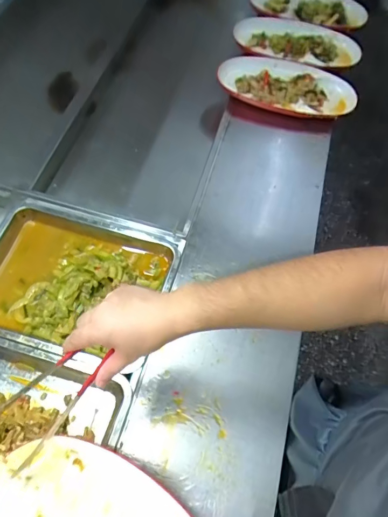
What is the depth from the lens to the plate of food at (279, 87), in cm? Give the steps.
Edge pixels: (217, 72), (357, 103)
True span parallel to the image plane ~ 34.2 cm
Apparent span = sqrt((357 - 217)**2 + (103 - 72)**2) = 143 px
Focal length ~ 380 px
Depth = focal length * true span / apparent span = 380 * 34.2 / 143 = 90.9 cm
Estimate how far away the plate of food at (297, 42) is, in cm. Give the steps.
Edge pixels: (233, 29), (361, 54)
True span parallel to the image plane ~ 32.6 cm
Apparent span = sqrt((361 - 233)**2 + (54 - 29)**2) = 130 px
Depth = focal length * true span / apparent span = 380 * 32.6 / 130 = 95.3 cm
